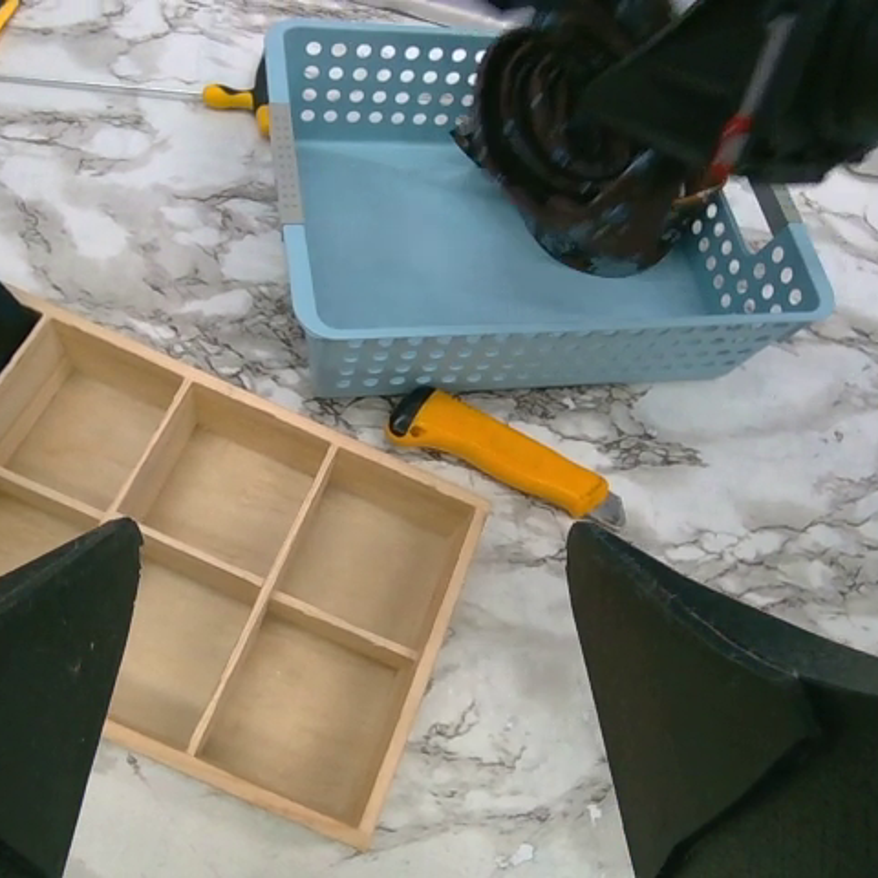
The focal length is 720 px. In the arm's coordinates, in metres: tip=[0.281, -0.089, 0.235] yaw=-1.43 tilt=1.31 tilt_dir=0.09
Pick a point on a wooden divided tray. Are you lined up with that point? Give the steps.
Wooden divided tray: at (308, 558)
Where the gripper would land if it went straight down: (287, 677)
Error right in the image ≈ 0.007 m
Error up in the image ≈ 0.058 m
Image right, in the arm's axes = (cos(yaw), sin(yaw)) = (cos(-1.43), sin(-1.43)) = (0.140, -0.990)
Image up, in the arm's axes = (-sin(yaw), cos(yaw)) = (0.990, 0.140)
Move = error right × image right + error up × image up = 0.007 × (0.140, -0.990) + 0.058 × (0.990, 0.140) = (0.058, 0.001) m
Goal = tip + move = (0.281, -0.089) + (0.058, 0.001) = (0.339, -0.088) m
Length of the move = √(0.058² + 0.001²) = 0.058 m
Lined up (within 0.02 m)? 0.058 ≥ 0.02, so no
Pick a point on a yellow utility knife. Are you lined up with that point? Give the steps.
Yellow utility knife: at (428, 419)
Where the gripper would land if it went straight down: (287, 677)
Error right in the image ≈ 0.067 m
Error up in the image ≈ 0.132 m
Image right, in the arm's axes = (cos(yaw), sin(yaw)) = (cos(-1.43), sin(-1.43)) = (0.140, -0.990)
Image up, in the arm's axes = (-sin(yaw), cos(yaw)) = (0.990, 0.140)
Move = error right × image right + error up × image up = 0.067 × (0.140, -0.990) + 0.132 × (0.990, 0.140) = (0.140, -0.048) m
Goal = tip + move = (0.281, -0.089) + (0.140, -0.048) = (0.421, -0.137) m
Length of the move = √(0.140² + (-0.048)²) = 0.148 m
Lined up (within 0.02 m)? 0.148 ≥ 0.02, so no
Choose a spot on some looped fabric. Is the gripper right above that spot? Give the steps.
Looped fabric: at (531, 90)
Where the gripper would land if it went straight down: (287, 677)
Error right in the image ≈ 0.089 m
Error up in the image ≈ 0.243 m
Image right, in the arm's axes = (cos(yaw), sin(yaw)) = (cos(-1.43), sin(-1.43)) = (0.140, -0.990)
Image up, in the arm's axes = (-sin(yaw), cos(yaw)) = (0.990, 0.140)
Move = error right × image right + error up × image up = 0.089 × (0.140, -0.990) + 0.243 × (0.990, 0.140) = (0.253, -0.054) m
Goal = tip + move = (0.281, -0.089) + (0.253, -0.054) = (0.534, -0.143) m
Length of the move = √(0.253² + (-0.054)²) = 0.259 m
Lined up (within 0.02 m)? 0.259 ≥ 0.02, so no
